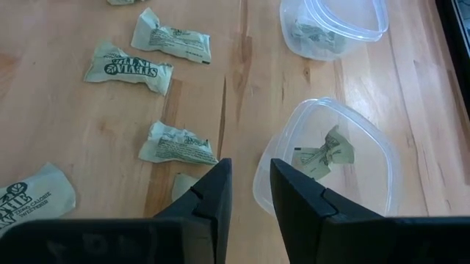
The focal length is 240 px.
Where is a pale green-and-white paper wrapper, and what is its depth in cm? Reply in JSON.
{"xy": [38, 198], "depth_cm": 12.3}
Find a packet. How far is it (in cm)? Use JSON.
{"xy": [183, 43], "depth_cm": 18.1}
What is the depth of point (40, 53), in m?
0.150
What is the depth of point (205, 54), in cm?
18.8
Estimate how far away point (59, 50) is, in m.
0.154
